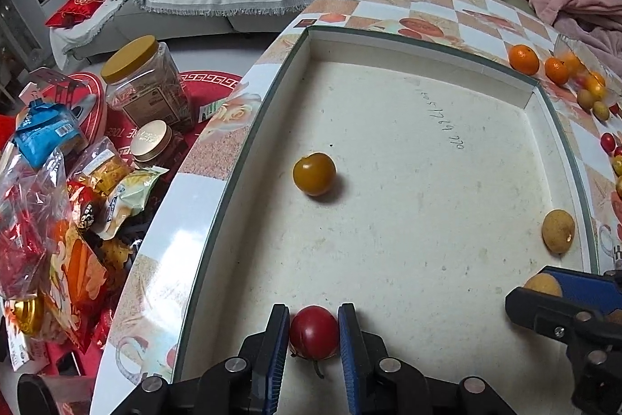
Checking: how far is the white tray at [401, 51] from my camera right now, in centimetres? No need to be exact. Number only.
18
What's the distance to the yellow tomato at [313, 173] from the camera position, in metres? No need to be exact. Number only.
0.14
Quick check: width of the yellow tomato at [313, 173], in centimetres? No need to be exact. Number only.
2
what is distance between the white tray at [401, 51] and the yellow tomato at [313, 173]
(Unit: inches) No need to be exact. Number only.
6
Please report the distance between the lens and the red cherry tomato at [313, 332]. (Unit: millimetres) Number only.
111
